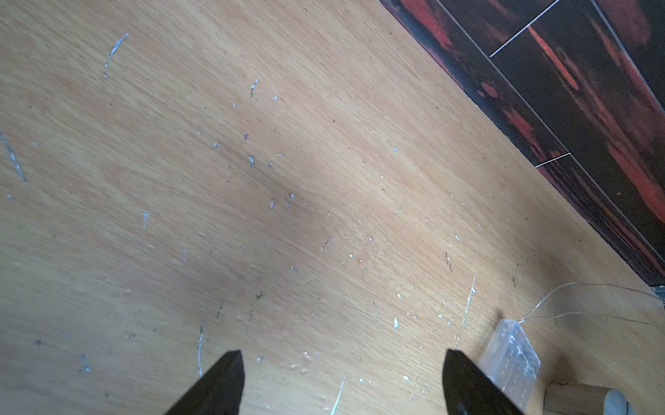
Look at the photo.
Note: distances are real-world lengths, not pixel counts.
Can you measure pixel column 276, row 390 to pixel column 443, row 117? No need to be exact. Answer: ~35 cm.
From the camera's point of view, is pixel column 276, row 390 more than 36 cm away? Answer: Nope.
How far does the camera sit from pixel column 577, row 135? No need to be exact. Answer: ~42 cm.
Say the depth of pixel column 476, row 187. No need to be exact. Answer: ~34 cm.
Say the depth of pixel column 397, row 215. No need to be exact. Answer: ~25 cm.
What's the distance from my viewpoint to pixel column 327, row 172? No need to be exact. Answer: ~23 cm.
